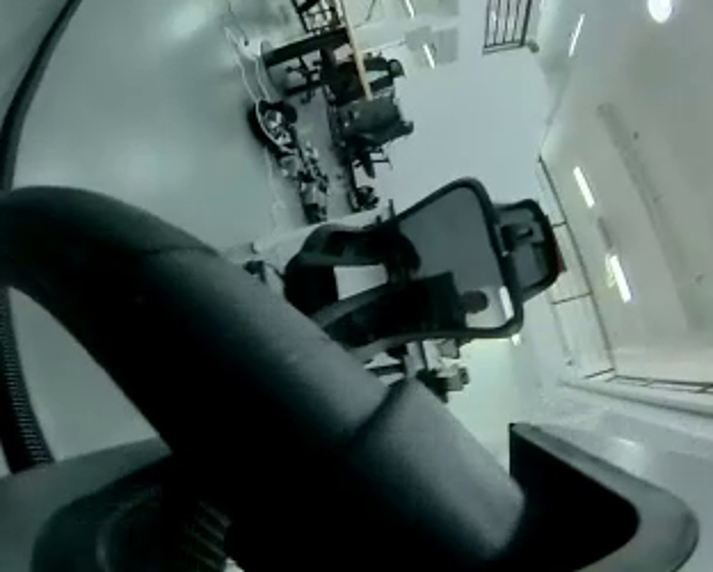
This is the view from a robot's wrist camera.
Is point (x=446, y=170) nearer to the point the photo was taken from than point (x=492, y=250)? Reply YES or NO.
NO
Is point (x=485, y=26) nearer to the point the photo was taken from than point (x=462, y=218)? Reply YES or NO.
NO
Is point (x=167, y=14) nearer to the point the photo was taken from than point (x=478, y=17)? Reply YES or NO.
YES
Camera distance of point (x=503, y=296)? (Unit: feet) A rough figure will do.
3
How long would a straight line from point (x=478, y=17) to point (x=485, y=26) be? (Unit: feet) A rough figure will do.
1
